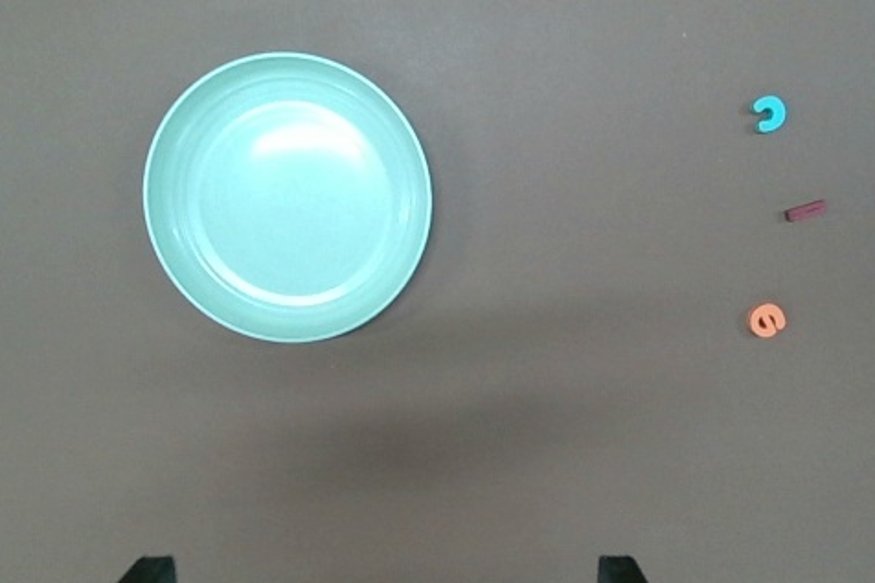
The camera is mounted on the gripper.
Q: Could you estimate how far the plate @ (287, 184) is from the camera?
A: Close to 502 millimeters.
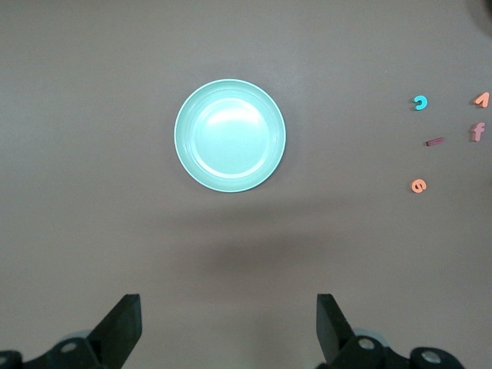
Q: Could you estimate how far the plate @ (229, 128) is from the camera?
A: Close to 540 millimeters.
